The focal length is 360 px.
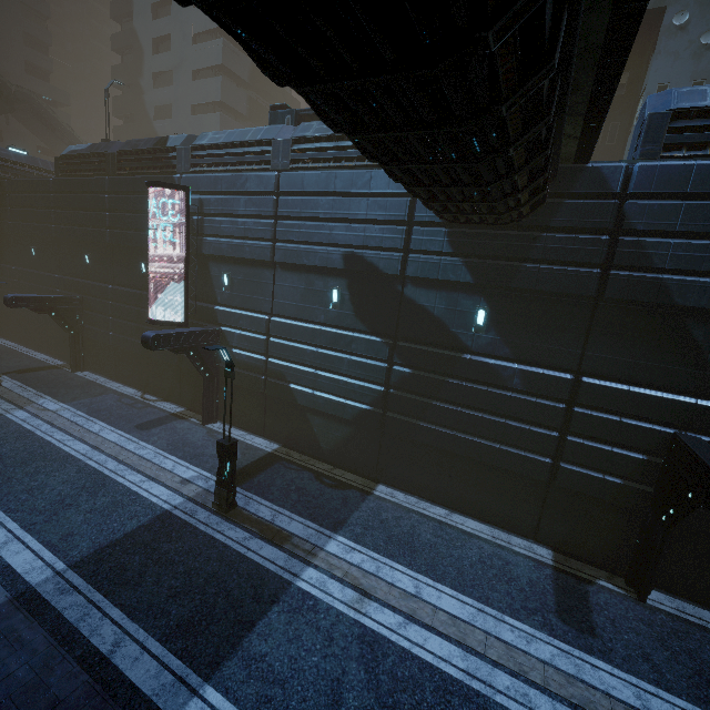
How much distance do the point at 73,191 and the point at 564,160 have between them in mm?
25854

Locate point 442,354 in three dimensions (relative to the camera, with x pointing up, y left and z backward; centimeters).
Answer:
(2, -307, -1253)

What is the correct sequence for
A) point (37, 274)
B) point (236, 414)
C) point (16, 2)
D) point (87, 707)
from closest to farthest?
point (87, 707) < point (236, 414) < point (37, 274) < point (16, 2)

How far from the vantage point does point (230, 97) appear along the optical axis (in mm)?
33844

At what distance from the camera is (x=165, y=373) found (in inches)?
788

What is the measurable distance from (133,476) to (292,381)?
6.86 metres

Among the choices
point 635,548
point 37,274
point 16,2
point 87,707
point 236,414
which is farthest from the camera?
point 16,2

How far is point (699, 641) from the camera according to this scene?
360 inches

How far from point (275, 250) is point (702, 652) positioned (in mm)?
18081

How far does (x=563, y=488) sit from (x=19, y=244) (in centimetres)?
3620

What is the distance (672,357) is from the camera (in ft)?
32.3

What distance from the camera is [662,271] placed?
9.58m

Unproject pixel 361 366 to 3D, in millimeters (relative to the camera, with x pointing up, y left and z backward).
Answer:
(-462, -242, -14070)

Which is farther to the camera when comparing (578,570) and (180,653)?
(578,570)

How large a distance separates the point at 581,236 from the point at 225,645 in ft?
44.9

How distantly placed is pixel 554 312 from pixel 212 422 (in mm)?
15877

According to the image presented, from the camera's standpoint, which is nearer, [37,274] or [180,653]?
[180,653]

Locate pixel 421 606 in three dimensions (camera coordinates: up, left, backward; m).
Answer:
(-6.49, -1.70, -9.16)

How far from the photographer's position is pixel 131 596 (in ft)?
28.0

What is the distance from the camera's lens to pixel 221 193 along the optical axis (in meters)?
16.2

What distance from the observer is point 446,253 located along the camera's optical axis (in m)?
12.1

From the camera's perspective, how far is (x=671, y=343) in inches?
386
